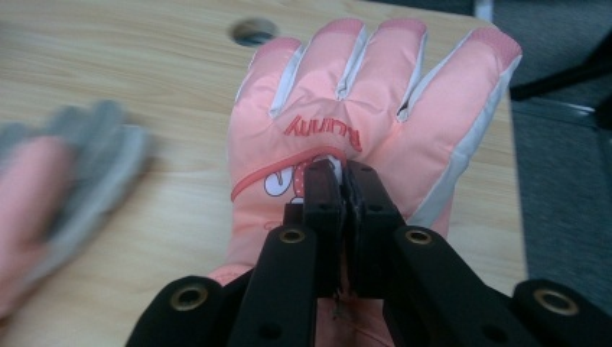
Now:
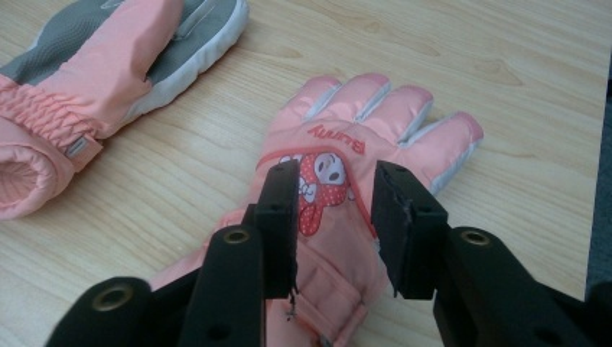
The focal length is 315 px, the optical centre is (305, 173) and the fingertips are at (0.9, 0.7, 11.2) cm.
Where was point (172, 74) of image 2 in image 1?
[71, 228]
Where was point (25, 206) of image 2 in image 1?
out of view
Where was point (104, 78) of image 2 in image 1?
out of view
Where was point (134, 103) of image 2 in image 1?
[28, 274]
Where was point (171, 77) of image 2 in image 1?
[72, 229]
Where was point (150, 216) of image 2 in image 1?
out of view
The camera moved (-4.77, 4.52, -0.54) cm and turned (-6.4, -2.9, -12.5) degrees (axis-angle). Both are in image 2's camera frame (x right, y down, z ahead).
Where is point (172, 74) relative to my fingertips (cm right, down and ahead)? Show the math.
Match in image 1: (71, 228)
Lens distortion: small
With the camera's turn undone = (71, 228) rotated by (6.4, 2.9, 12.5) degrees = (93, 143)
Disparity in x = 93 − 172 = -79 px
Pixels from centre = 93 − 305 = -212 px
Depth = (focal length × move right − pixels from centre × move ahead) / disparity = (315 × (-4.77) − (-212) × (-0.54)) / (-79) = (-1502.55 − 114.48) / (-79) = -1617.03 / (-79) = 20.5 cm
Right of the camera = (x − centre x) × depth / focal length = (172 − 305) × 20.5 / 315 = -8.7 cm
Down from the camera = (y − centre y) × depth / focal length = (74 − 173) × 20.5 / 315 = -6.4 cm
Offset = (right, down, depth) − fingertips = (-8.7, -6.4, 20.5) − (0.9, 0.7, 11.2) = (-9.6, -7.1, 9.3) cm
Would the fingertips close on that exact spot? no
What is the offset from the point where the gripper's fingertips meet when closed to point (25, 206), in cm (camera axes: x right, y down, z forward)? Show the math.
Match in image 1: out of view, so can't triangulate
Depth ≈ 15.9 cm
Right of the camera ≈ -14.3 cm
Down from the camera ≈ 1.7 cm
Offset = (right, down, depth) − fingertips = (-14.3, 1.7, 15.9) − (0.9, 0.7, 11.2) = (-15.2, 1.0, 4.7) cm
Would the fingertips close on that exact spot? no
